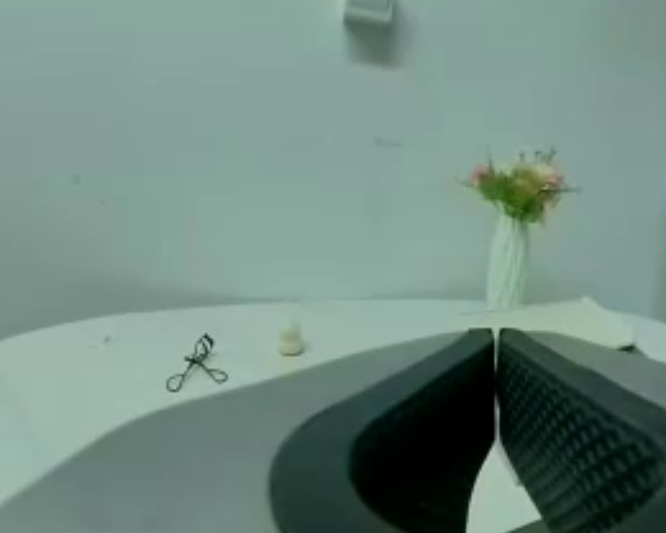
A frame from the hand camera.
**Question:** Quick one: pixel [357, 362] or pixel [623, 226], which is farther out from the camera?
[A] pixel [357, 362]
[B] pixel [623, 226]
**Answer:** [B] pixel [623, 226]

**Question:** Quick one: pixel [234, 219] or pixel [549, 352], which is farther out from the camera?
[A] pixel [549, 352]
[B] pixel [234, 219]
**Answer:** [B] pixel [234, 219]

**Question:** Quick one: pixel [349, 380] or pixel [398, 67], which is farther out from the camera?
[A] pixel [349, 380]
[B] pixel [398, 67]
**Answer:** [B] pixel [398, 67]

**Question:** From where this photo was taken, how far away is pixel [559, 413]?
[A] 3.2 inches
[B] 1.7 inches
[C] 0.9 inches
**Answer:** [A] 3.2 inches

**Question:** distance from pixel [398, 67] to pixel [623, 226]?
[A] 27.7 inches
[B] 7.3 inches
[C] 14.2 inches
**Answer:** [A] 27.7 inches

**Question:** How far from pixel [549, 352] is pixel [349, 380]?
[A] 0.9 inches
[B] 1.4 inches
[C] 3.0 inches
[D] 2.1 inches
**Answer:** [D] 2.1 inches

